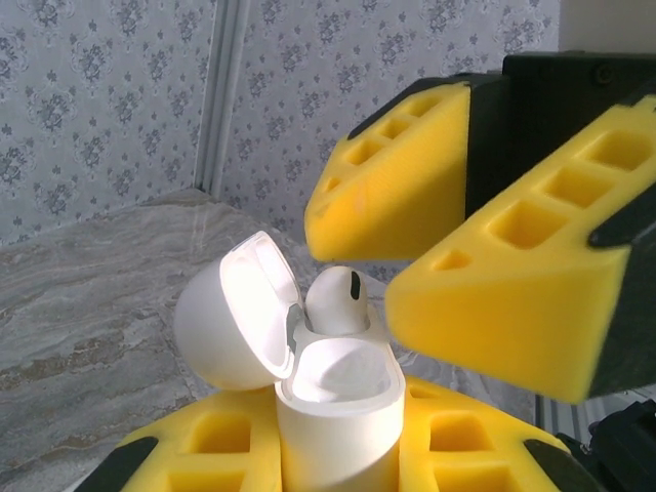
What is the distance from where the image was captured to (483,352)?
0.240 ft

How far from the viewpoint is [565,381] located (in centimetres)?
7.0

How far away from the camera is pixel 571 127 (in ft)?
0.366

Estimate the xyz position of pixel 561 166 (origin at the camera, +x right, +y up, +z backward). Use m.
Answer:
(0.044, 0.016, -0.077)

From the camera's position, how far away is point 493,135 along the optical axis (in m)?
0.127

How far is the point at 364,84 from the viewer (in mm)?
681

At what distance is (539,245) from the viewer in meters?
0.067

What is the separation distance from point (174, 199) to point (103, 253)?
0.713ft

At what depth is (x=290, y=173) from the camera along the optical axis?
2.626 ft

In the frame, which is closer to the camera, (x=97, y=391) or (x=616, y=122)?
(x=616, y=122)

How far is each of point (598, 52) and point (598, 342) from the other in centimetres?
8.4

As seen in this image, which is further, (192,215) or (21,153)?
(192,215)

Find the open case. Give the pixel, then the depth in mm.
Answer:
(338, 410), 58 mm

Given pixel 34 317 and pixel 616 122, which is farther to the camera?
pixel 34 317

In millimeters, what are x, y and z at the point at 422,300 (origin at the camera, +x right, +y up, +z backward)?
(16, -10, -72)

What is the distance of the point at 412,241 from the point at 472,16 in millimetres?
594

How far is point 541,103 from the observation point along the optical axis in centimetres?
11.7

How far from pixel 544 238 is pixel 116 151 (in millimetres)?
713
